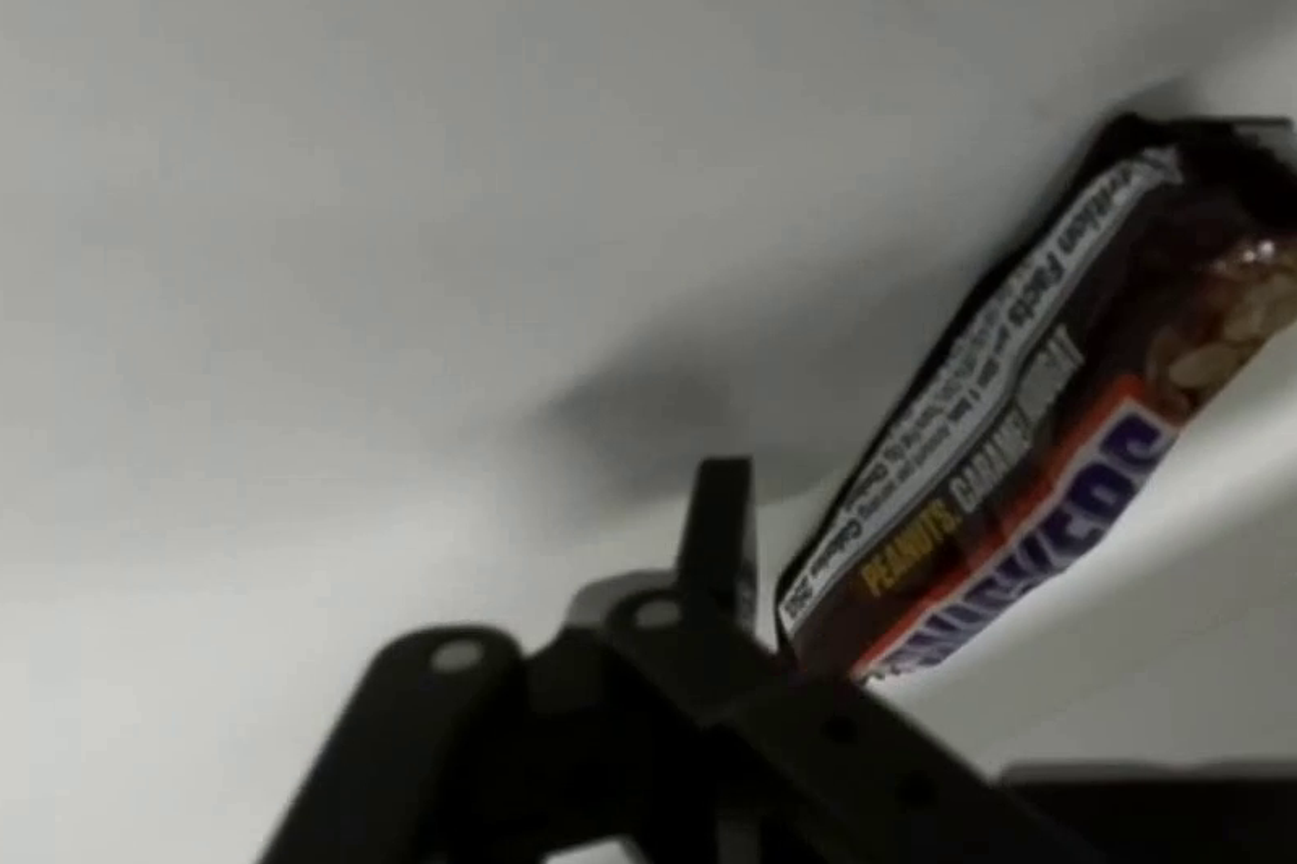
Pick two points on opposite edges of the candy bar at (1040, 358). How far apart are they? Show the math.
True size ≈ 3.3 cm
Edge pixels: (971, 291), (1155, 468)
Size in the image = sqrt((1155 - 971)^2 + (468 - 291)^2) = 255 px
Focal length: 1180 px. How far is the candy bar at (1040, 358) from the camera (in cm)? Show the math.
Depth = focal length * true size / size in the image = 1180 * 3.3 / 255 = 15.3 cm
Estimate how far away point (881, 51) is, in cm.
11.8
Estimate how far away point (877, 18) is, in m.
0.115
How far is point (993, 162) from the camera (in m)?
0.139
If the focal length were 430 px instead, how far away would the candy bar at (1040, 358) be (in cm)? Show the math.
Depth = focal length * true size / size in the image = 430 * 3.3 / 255 = 5.6 cm
